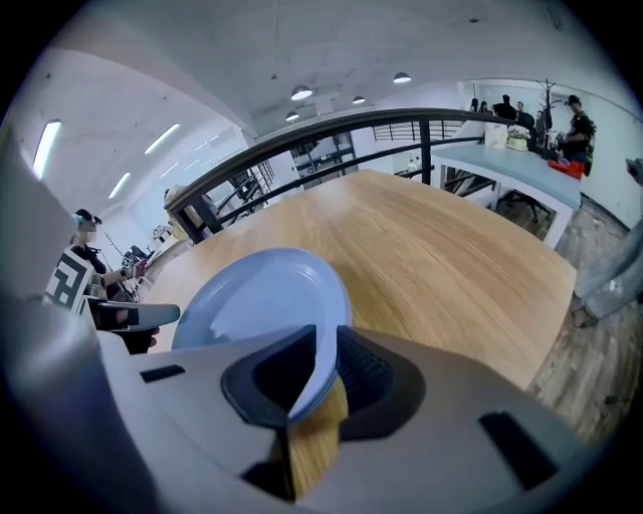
**How far away from the viewer does point <434, 180> sit? In cm, please.**
75.7 centimeters.

**Distance from camera to point <269, 188>: does it exceed 200 centimeters? Yes or no?**
Yes.

**Point <430, 252> further away than point <374, 148>? Yes or no?**
No.

**what is distance of point <365, 135> to the camera
In cm, please.**
530.1 centimeters.

**From the camera's viewpoint, is point <312, 206> closer in than point <221, 306>? Yes or no?**
No.

